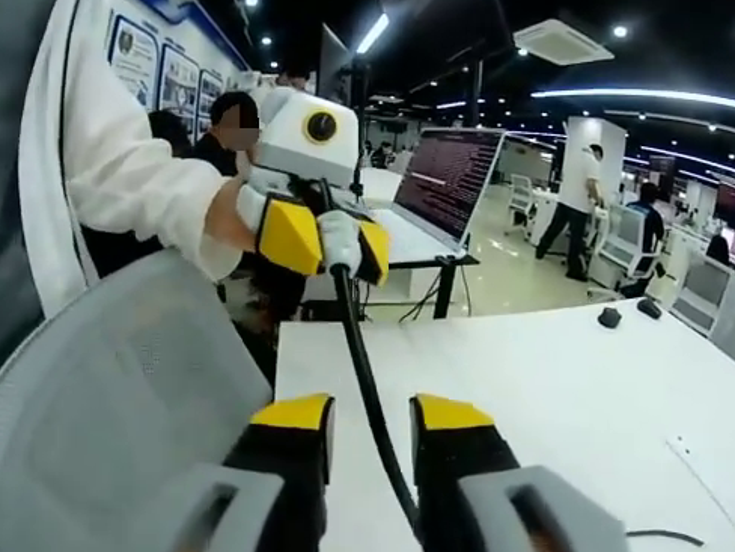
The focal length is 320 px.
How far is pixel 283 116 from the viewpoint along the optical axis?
0.202 m

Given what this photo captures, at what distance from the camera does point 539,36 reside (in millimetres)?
2048

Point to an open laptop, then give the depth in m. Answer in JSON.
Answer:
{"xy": [445, 187], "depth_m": 0.636}

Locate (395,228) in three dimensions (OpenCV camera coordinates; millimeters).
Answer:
(61, -104, 687)

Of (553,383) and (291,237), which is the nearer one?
(291,237)

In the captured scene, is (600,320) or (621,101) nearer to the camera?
(600,320)

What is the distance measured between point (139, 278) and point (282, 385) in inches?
10.16

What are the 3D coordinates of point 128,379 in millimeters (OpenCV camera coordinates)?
(-190, 85, 190)

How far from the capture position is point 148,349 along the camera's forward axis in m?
0.225

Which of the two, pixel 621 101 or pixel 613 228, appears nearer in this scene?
pixel 613 228

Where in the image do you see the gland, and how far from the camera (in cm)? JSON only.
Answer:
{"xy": [339, 240], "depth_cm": 12.9}

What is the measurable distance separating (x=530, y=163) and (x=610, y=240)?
355.4cm

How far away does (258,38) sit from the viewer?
3.171 metres

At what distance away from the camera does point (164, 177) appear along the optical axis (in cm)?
26.5

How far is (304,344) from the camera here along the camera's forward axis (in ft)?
1.726

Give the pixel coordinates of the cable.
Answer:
(369, 398)

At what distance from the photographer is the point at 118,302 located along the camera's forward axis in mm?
204

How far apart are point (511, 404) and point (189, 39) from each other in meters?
3.234

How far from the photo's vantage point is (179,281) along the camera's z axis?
0.981ft

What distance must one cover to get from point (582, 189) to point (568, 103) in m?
2.973
